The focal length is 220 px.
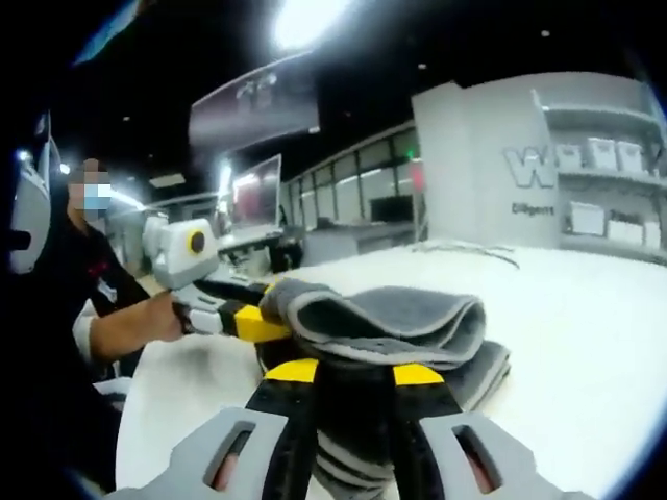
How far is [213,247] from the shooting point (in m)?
0.22

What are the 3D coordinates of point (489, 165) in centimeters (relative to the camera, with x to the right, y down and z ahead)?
(162.2, -107.4, 197.2)

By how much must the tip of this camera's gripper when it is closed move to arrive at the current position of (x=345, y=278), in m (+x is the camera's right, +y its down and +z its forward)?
(-0.014, -0.005, 0.450)

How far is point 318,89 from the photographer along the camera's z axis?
21.63 inches

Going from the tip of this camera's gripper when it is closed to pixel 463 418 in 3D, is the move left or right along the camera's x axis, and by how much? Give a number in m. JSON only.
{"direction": "right", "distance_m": 0.027}

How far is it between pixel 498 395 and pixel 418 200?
2.87 m

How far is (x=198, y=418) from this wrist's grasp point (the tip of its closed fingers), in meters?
0.18

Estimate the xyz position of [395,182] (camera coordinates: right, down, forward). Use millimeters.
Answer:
(842, -1319, 3593)

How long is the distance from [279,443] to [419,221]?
2928mm

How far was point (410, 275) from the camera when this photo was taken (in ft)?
1.77

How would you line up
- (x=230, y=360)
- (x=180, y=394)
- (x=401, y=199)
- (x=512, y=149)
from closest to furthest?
(x=180, y=394), (x=230, y=360), (x=512, y=149), (x=401, y=199)

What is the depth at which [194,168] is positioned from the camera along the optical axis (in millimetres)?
701

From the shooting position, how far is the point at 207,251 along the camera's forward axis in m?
0.22

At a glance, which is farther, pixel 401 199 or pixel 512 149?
pixel 401 199

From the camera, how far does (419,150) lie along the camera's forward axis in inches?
103.71

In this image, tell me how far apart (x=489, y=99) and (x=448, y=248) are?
2.41m

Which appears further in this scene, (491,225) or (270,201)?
(491,225)

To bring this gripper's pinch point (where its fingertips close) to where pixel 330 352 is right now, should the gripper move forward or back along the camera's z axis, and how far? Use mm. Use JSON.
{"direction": "back", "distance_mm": 22}

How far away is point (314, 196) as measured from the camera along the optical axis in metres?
5.39

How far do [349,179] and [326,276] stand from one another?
4.22m

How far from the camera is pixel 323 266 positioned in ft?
2.45

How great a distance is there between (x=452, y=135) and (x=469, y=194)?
2.542 feet

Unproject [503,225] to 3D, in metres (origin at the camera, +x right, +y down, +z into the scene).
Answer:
(1.759, -0.380, 2.007)

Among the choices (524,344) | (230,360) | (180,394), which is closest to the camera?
(180,394)

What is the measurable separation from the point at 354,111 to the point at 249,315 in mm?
3765

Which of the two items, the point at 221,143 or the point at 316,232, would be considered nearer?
the point at 221,143

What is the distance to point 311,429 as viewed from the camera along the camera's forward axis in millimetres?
54
